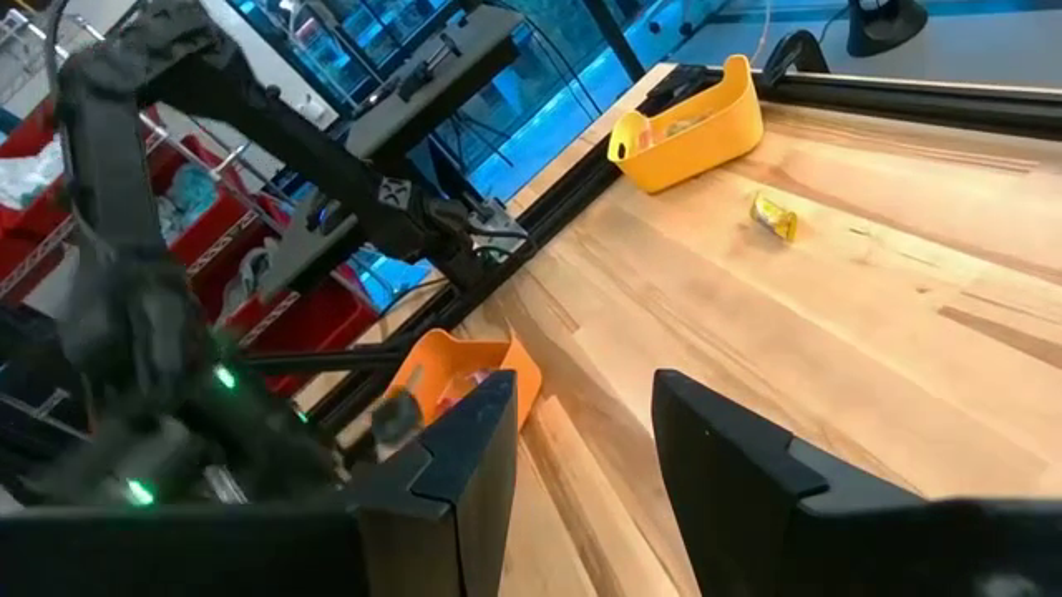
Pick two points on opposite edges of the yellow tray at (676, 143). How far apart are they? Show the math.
Real size ≈ 14.2 cm
Opposite edges: (622, 168), (755, 94)
Apparent size = √((755 - 622)² + (168 - 94)²) = 152 px
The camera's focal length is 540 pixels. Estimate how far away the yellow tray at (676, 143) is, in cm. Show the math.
Depth = focal length · real size / apparent size = 540 · 14.2 / 152 = 50.4 cm
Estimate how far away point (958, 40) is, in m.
1.72
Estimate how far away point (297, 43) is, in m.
2.78
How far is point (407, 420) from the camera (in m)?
0.39
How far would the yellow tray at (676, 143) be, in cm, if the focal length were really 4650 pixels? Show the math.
Depth = focal length · real size / apparent size = 4650 · 14.2 / 152 = 434.4 cm
